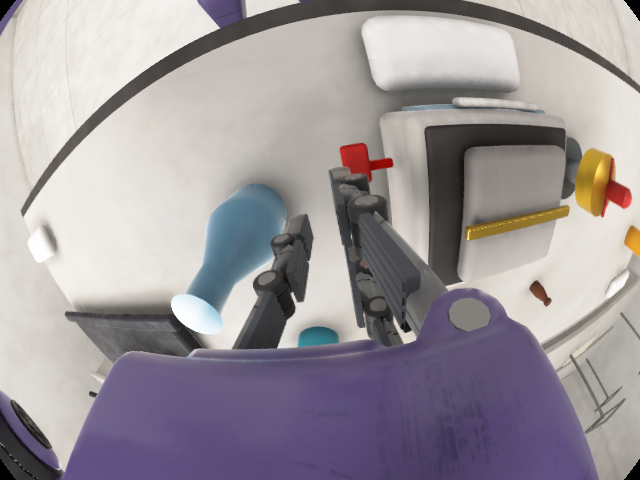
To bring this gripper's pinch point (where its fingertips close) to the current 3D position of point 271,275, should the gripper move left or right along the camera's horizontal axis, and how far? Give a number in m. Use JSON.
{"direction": "left", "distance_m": 0.025}

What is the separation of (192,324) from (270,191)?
0.156 meters

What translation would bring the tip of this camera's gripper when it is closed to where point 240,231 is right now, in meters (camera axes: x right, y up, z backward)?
(-0.065, 0.005, -0.028)

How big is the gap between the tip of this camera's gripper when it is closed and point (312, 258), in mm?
149

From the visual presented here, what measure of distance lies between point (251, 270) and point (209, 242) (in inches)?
1.60

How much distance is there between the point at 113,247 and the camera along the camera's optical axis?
29.5cm

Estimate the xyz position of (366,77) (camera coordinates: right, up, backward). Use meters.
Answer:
(0.046, 0.160, -0.189)

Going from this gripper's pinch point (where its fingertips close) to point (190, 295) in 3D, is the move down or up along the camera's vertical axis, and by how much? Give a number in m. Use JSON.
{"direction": "down", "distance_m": 0.033}

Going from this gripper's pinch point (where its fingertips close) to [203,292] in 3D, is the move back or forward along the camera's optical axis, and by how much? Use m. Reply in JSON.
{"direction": "back", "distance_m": 0.022}

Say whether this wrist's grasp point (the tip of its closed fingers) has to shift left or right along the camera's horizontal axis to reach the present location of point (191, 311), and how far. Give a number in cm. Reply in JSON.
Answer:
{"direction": "left", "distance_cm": 8.1}

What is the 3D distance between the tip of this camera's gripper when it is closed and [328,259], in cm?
14.9

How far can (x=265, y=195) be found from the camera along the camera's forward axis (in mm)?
223

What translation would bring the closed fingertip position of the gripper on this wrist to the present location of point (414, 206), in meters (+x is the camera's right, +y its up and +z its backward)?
(0.067, 0.023, -0.016)

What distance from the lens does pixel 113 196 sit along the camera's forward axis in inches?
9.83

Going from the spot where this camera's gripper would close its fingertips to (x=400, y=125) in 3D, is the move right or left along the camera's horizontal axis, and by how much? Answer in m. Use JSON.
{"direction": "right", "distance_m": 0.054}

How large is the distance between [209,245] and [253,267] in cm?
4.0

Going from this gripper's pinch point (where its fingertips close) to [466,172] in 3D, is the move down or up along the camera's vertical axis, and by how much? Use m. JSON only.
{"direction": "up", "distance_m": 0.043}

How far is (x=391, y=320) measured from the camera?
0.107 metres

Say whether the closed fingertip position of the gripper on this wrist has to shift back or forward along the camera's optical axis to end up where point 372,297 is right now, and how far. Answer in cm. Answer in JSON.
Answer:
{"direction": "back", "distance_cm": 3.3}

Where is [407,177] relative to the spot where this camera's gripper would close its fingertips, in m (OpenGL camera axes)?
(0.062, 0.044, -0.015)
